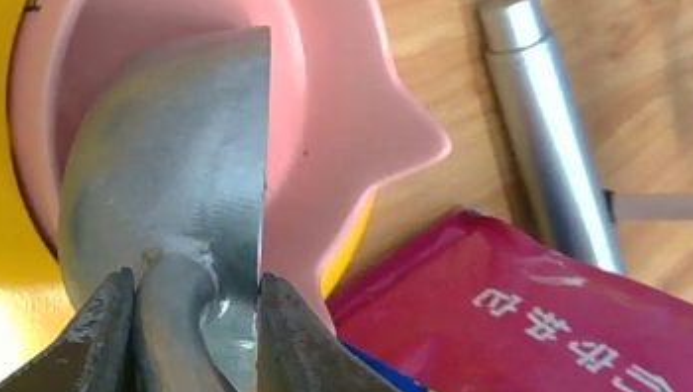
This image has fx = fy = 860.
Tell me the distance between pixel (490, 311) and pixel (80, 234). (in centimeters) 20.1 cm.
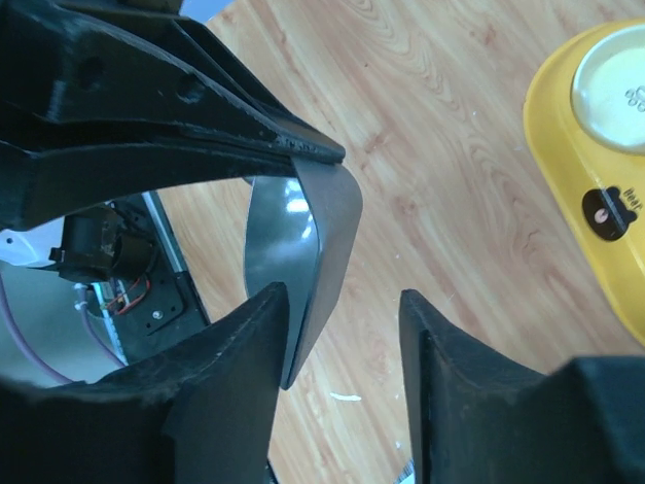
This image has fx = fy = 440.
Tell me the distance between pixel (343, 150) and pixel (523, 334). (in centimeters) 33.2 cm.
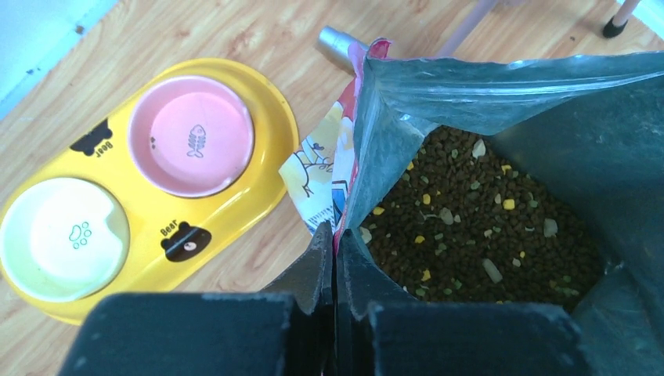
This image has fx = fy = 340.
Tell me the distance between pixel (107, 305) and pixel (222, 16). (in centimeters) 45.8 cm.
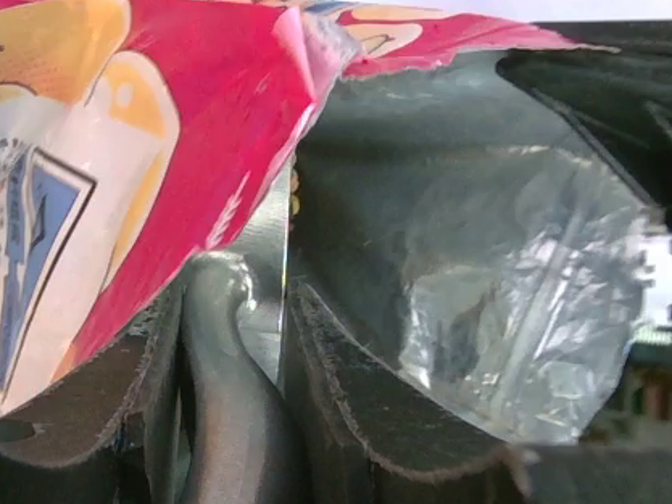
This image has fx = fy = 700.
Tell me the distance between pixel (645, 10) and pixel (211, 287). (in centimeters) 67.8 cm.
